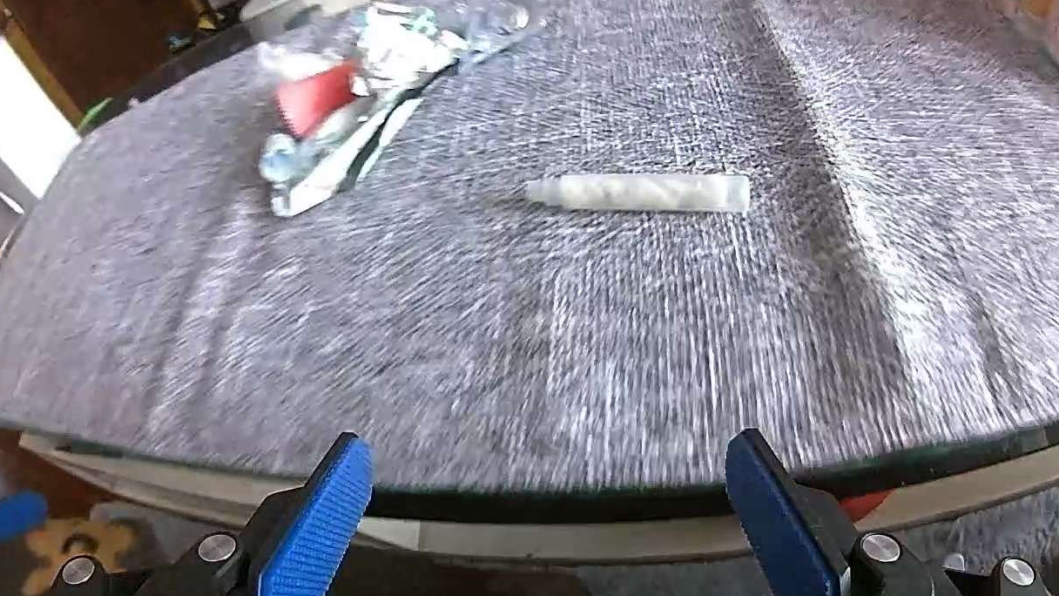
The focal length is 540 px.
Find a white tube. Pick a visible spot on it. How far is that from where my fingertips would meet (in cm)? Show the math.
Where the fingertips would meet: at (547, 449), depth ~ 12.9 cm
White tube: at (610, 190), depth ~ 19.7 cm
Ahead = object depth - fingertip depth = 19.7 - 12.9 = 6.8 cm
Right of the fingertips ~ 2.4 cm
Down from the fingertips ~ -7.8 cm
Total distance = sqrt(ahead**2 + right**2 + down**2) = sqrt(6.8**2 + 2.4**2 + (-7.8)**2) = 10.6 cm
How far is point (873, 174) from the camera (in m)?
0.181
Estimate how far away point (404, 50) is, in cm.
23.7
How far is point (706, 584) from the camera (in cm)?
44.0
